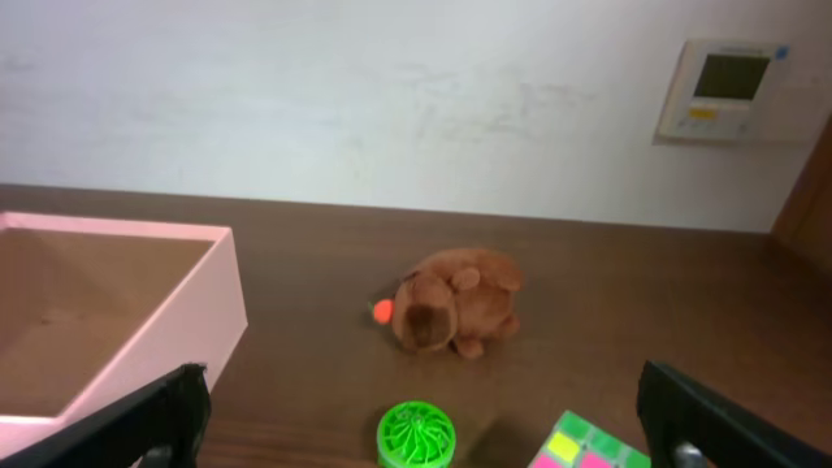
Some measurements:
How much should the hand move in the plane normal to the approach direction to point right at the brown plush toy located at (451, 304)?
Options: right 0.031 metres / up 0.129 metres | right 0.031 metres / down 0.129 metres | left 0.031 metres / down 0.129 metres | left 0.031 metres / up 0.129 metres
right 0.031 metres / down 0.129 metres
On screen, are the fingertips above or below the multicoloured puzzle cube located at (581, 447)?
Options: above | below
above
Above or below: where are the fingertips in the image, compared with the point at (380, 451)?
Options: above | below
above
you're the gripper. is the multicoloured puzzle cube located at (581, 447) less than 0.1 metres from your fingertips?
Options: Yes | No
No
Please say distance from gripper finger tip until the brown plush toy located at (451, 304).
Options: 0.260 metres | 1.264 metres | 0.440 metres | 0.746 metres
0.260 metres
